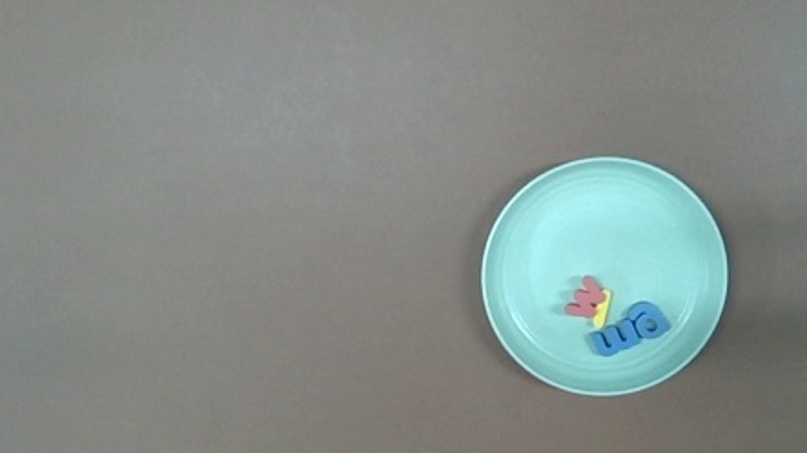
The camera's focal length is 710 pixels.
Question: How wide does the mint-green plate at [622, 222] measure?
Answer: ~19.8 cm.

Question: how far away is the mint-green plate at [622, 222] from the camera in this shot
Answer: ~59.5 cm.

